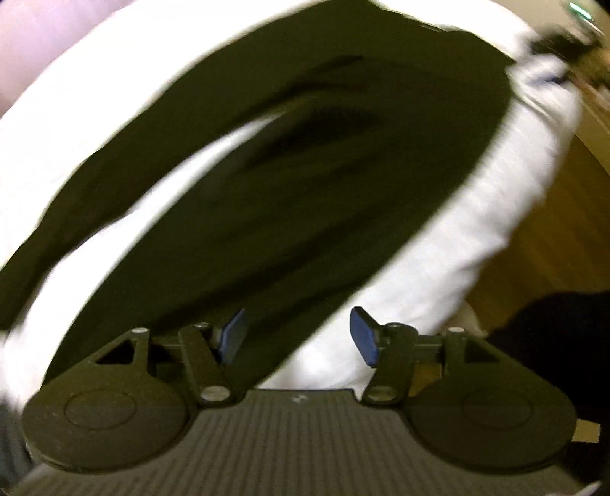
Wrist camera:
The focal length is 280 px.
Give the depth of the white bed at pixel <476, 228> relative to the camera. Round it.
22cm.
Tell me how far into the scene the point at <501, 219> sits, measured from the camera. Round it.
22cm.
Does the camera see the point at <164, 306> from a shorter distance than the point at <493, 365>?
No.
